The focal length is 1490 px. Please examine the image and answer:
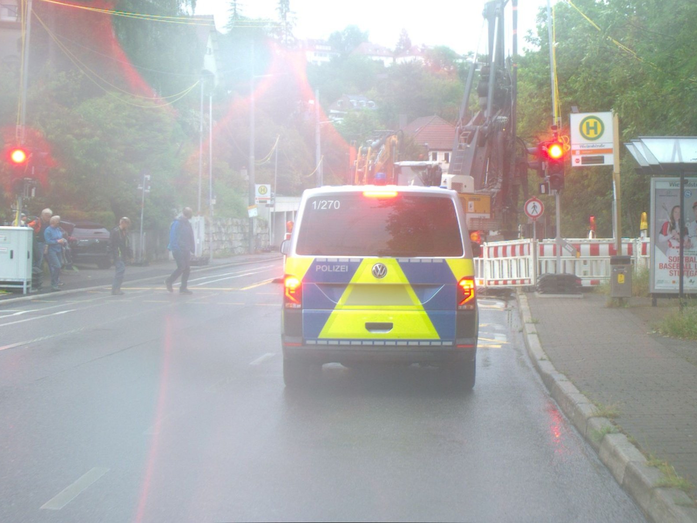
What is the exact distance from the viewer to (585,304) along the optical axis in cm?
2591

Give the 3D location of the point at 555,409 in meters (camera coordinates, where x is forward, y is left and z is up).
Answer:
(12.86, -1.78, -1.26)

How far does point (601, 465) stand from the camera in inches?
385

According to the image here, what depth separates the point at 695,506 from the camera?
739 cm

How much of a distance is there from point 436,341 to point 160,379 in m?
2.99

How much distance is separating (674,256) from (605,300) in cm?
210

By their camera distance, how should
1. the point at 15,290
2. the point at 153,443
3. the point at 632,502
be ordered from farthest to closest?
the point at 15,290, the point at 153,443, the point at 632,502

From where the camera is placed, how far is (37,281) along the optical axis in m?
29.9

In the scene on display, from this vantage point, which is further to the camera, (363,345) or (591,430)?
(363,345)

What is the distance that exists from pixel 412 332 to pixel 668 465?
5.08m

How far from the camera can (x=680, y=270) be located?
25.7 meters

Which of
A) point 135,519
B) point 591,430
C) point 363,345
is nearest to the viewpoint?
point 135,519

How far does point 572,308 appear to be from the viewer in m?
24.7

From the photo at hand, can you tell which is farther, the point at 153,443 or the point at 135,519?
the point at 153,443

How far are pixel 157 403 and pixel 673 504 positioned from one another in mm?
6006

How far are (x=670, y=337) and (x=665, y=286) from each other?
663 cm

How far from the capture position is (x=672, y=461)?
28.8 ft

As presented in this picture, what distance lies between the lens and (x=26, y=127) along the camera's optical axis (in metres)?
36.3

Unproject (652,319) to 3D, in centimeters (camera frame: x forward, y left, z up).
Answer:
(2230, -453, -85)

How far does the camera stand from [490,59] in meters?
64.4

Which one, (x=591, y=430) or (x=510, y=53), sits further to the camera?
(x=510, y=53)

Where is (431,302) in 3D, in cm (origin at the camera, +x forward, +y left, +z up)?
(1353, -76, -36)

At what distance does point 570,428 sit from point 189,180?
5121 centimetres
